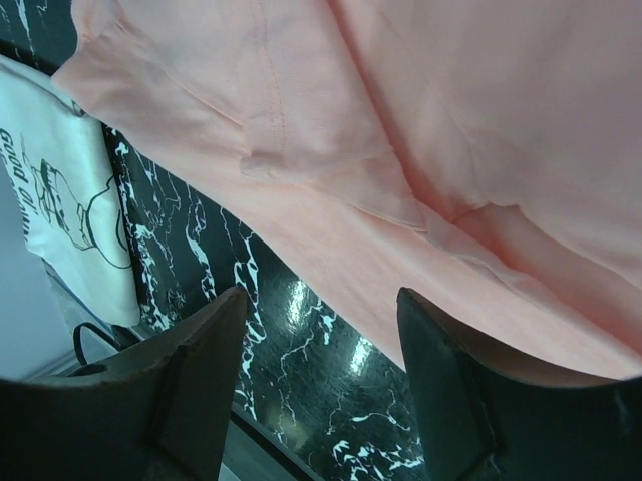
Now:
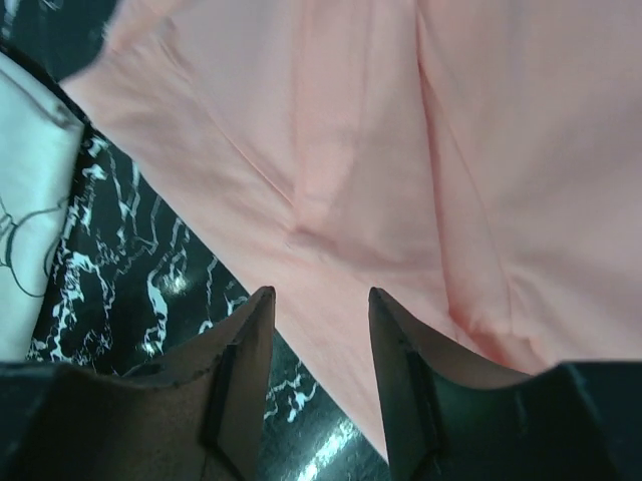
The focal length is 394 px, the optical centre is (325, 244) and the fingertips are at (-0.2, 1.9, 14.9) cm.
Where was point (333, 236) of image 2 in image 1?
[279, 148]
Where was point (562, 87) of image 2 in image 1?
out of view
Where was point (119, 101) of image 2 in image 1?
[98, 83]
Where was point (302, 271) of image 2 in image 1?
[276, 193]
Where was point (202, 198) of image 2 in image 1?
[171, 148]
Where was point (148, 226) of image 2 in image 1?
[170, 186]
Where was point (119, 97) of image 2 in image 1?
[97, 80]
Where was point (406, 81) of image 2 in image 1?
out of view
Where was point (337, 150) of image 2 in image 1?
[255, 55]
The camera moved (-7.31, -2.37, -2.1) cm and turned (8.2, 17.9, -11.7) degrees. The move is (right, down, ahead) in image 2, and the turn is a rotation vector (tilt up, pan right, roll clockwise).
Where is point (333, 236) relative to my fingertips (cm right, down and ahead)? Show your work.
Match in image 1: (279, 148)
Lens distortion: small
With the camera's turn undone = (279, 148) rotated by (-8.2, -17.9, 11.7) degrees = (166, 180)
Parallax in x = 166 - 333 = -167 px
Pixels from centre = 166 - 325 = -159 px
Depth = (focal length * move right - pixels from centre * move ahead) / parallax = (394 * (-7.31) - (-159) * (-2.1)) / (-167) = (-2880.14 - 333.9) / (-167) = -3214.04 / (-167) = 19.2 cm
Right of the camera = (x - centre x) * depth / focal length = (333 - 325) * 19.2 / 394 = 0.4 cm
Down from the camera = (y - centre y) * depth / focal length = (236 - 244) * 19.2 / 394 = -0.4 cm
Offset = (right, down, depth) - fingertips = (0.4, -0.4, 19.2) - (-0.2, 1.9, 14.9) = (0.6, -2.3, 4.3) cm
Would the fingertips close on that exact spot? no
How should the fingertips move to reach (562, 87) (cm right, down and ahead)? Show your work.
Match in image 1: out of view, so can't triangulate
Depth ~ 15.5 cm
Right of the camera ~ 9.5 cm
Down from the camera ~ -6.3 cm
Offset = (right, down, depth) - fingertips = (9.5, -6.3, 15.5) - (-0.2, 1.9, 14.9) = (9.7, -8.2, 0.6) cm
Would the fingertips close on that exact spot? no
